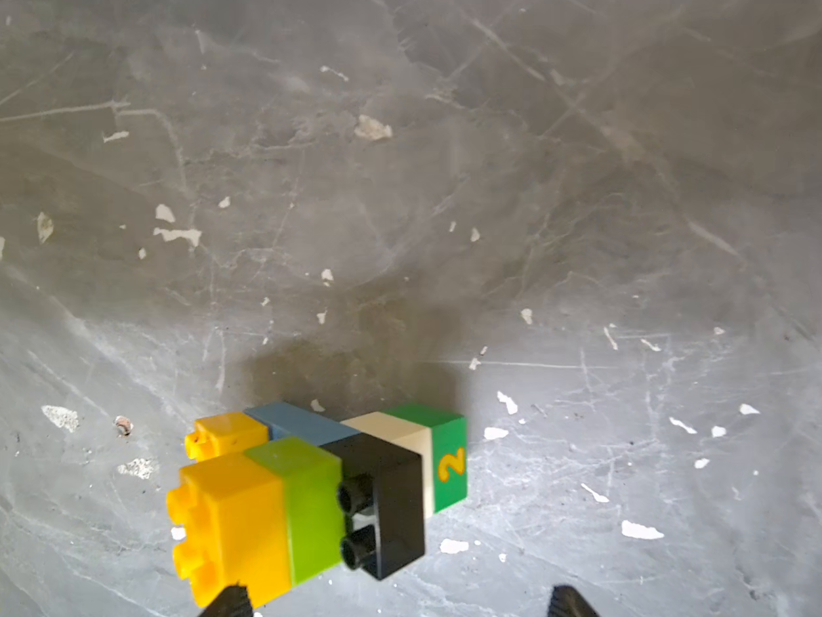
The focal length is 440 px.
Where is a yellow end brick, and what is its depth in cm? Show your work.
Location: (225, 433)
Endpoints: (185, 443), (262, 424)
Size in the image = sqrt((262 - 185)^2 + (443 - 424)^2) = 79 px
True size ≈ 3.1 cm
Distance = focal length * true size / size in the image = 440 * 3.1 / 79 = 17.3 cm
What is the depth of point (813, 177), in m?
0.159
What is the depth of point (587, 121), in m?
0.169
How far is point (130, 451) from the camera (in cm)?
22.8
